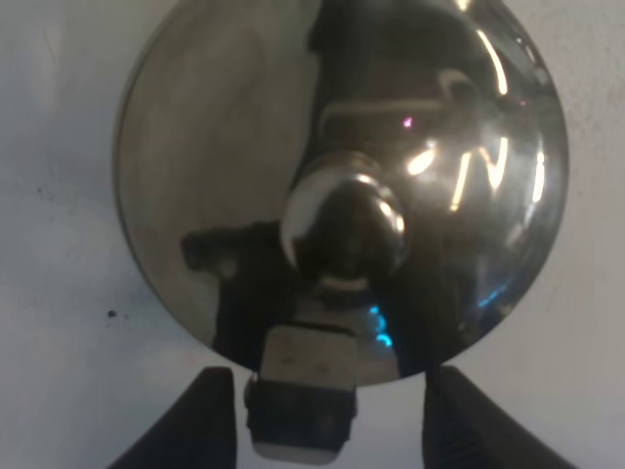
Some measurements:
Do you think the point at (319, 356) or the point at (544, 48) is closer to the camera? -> The point at (319, 356)
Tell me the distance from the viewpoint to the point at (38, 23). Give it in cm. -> 17.2 cm
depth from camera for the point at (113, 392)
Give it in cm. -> 21.2 cm
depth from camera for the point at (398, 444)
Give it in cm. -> 22.7 cm
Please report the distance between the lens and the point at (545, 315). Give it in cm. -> 21.2 cm
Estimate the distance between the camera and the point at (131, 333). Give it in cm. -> 20.4 cm
